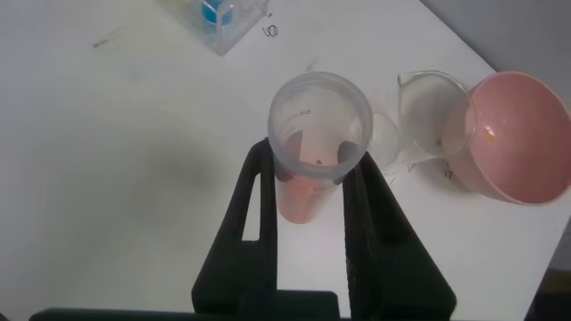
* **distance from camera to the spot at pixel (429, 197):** 35 cm
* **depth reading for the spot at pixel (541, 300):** 83 cm
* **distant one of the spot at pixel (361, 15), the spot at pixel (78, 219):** The spot at pixel (361, 15)
